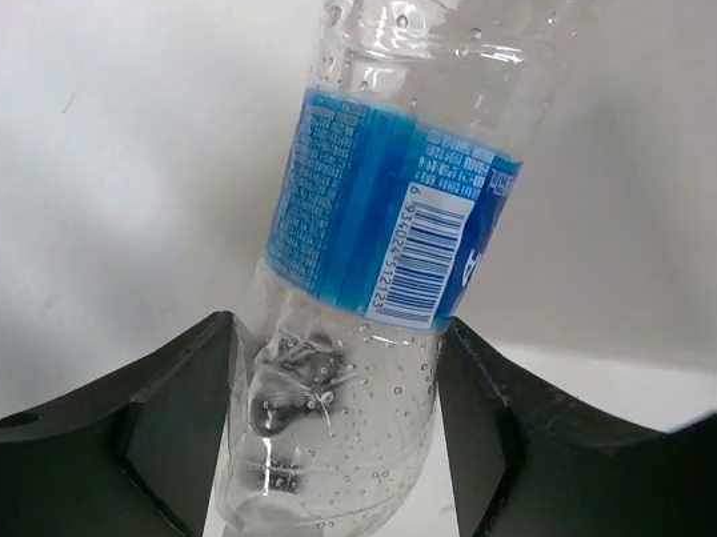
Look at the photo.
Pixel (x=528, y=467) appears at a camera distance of 6.9 cm.
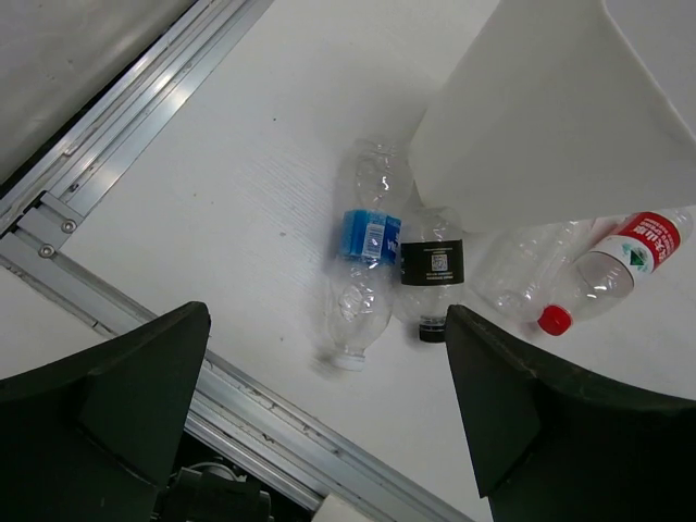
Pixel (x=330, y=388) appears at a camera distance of 42.8 cm.
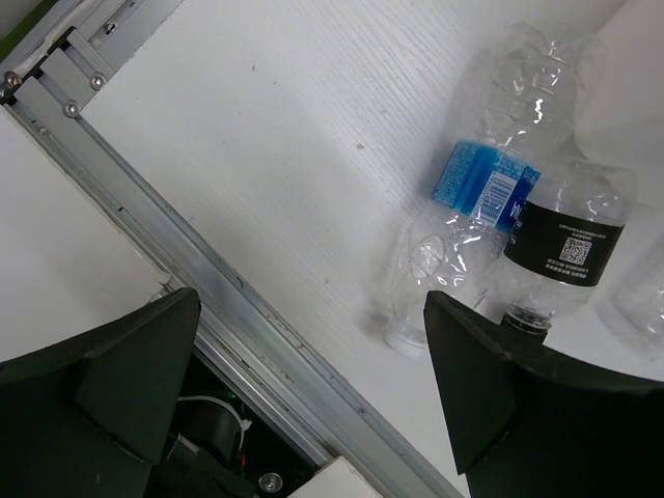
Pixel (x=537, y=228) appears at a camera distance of 26.6 cm.
